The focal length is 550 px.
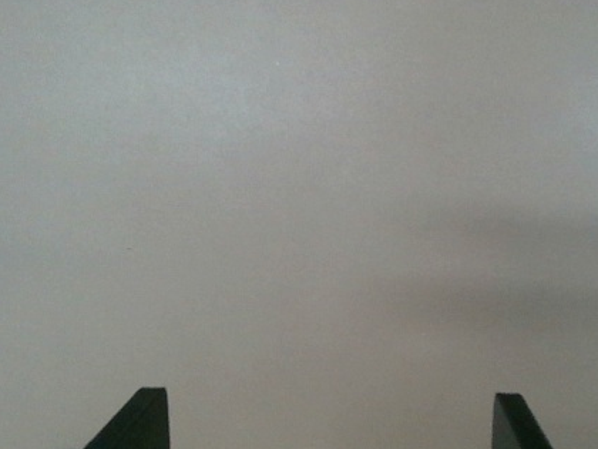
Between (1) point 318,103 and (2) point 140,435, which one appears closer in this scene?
(2) point 140,435

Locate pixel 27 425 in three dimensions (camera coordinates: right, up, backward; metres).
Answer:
(-0.324, -0.242, -0.708)

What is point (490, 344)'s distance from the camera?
0.623 m

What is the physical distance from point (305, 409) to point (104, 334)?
9.94 inches

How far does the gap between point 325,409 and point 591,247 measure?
363 mm

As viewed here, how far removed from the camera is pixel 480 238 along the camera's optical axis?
1.995 feet

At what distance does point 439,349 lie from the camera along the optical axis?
0.631 meters

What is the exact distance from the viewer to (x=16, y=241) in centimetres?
67.9

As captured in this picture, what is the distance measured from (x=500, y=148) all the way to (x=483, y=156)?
21 millimetres

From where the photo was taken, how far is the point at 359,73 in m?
0.602

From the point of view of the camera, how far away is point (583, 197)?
58.7 centimetres

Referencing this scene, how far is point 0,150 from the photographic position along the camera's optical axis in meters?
0.667

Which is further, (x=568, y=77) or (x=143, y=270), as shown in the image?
(x=143, y=270)

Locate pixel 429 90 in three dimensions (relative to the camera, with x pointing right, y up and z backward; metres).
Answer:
(0.144, 0.148, -0.595)

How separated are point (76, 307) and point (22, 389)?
0.125 m

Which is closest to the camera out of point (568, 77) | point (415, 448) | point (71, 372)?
point (568, 77)

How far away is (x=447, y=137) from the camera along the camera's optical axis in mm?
598

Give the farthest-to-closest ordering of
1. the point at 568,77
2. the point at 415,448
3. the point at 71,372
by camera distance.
the point at 71,372, the point at 415,448, the point at 568,77

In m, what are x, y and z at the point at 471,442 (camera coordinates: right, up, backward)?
(0.206, -0.260, -0.640)

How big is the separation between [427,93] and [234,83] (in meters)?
0.215

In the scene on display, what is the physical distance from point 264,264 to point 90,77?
284 mm

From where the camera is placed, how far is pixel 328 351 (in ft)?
2.128

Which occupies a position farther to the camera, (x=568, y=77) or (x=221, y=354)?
(x=221, y=354)
